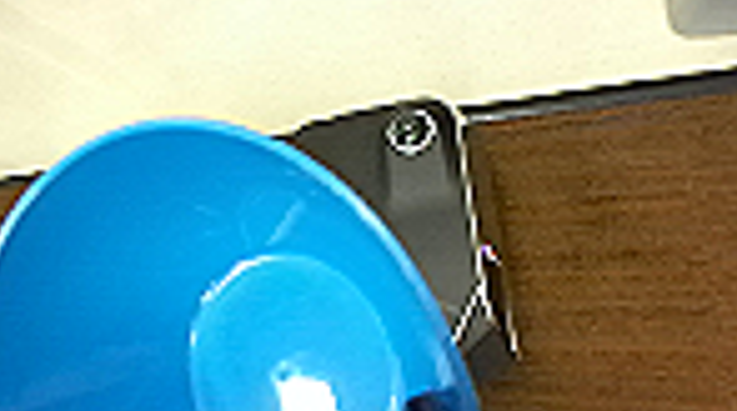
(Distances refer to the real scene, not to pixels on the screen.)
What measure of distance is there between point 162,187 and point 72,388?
0.275 ft

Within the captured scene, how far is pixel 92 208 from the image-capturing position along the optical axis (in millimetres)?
166

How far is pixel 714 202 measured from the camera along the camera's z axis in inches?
26.76

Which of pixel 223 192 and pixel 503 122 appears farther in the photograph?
pixel 503 122

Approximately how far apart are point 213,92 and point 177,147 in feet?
3.556

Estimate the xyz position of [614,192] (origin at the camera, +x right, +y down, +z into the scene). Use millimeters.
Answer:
(394, -20, 726)

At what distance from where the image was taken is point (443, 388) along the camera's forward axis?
0.118 metres

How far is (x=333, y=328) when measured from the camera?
0.174 m

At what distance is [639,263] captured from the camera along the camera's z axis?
0.692m

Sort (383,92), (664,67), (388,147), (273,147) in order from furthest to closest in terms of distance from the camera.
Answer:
(383,92), (664,67), (388,147), (273,147)

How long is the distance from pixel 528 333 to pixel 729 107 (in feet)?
1.539

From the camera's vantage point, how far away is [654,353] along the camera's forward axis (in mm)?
659

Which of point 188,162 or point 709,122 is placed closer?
point 188,162

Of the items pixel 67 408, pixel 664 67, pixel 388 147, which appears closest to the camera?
pixel 67 408

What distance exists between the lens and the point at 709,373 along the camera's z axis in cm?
63.4

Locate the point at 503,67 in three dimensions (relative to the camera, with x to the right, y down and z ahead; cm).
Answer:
(25.1, -25.6, 84.5)

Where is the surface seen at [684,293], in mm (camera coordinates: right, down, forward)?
(468, 131, 666)

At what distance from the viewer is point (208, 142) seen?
154 mm

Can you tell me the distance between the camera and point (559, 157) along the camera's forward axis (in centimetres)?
76.6

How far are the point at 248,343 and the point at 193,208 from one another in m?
0.060

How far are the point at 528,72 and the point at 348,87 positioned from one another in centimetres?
37.1

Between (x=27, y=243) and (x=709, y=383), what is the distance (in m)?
0.801

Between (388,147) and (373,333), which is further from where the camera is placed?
(388,147)
